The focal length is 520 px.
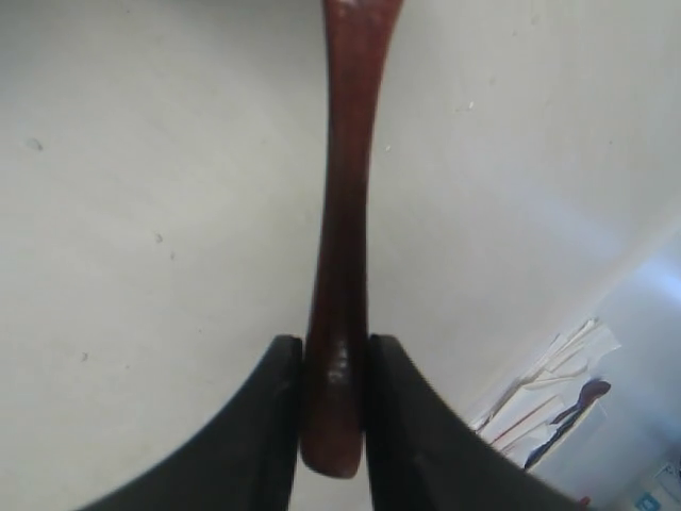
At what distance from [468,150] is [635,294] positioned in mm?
377

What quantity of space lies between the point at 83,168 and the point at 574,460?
93.0cm

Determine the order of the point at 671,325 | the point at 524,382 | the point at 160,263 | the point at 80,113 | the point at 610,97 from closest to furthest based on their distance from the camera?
the point at 80,113
the point at 160,263
the point at 610,97
the point at 524,382
the point at 671,325

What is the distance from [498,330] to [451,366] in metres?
0.05

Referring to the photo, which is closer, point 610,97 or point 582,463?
point 610,97

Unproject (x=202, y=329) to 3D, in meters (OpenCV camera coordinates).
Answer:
(-0.066, 0.046, 0.252)

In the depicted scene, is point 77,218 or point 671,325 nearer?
point 77,218

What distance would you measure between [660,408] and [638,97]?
0.91 m

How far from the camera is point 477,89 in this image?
0.26m

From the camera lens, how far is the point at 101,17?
15.4 cm

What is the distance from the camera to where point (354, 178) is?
0.333ft

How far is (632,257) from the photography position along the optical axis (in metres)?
0.49

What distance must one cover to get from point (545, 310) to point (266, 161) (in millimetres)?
337

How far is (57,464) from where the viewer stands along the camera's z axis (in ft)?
0.83

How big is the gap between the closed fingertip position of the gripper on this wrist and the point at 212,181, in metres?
0.11

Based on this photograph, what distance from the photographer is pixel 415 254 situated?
0.31 metres

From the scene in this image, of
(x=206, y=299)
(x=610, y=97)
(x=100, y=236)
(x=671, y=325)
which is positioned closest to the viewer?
(x=100, y=236)

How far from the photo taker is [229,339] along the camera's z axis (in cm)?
26.6

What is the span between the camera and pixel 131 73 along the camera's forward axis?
16.7 cm

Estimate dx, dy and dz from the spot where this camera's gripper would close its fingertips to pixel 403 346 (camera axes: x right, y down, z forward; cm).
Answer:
(4.5, 4.7, 24.8)

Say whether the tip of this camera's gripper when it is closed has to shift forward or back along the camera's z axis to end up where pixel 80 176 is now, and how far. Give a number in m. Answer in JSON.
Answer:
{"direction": "forward", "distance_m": 0.058}

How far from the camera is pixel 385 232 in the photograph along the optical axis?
28.4cm

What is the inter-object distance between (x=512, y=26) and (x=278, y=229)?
5.63 inches

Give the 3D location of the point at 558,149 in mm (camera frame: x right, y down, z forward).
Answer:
(134, -52, 325)

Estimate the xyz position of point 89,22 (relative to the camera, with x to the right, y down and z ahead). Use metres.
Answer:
(-0.072, -0.061, 0.153)

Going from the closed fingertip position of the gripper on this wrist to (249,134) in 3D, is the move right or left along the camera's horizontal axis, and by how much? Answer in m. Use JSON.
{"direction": "left", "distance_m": 0.034}

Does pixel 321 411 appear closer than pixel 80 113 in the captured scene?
Yes
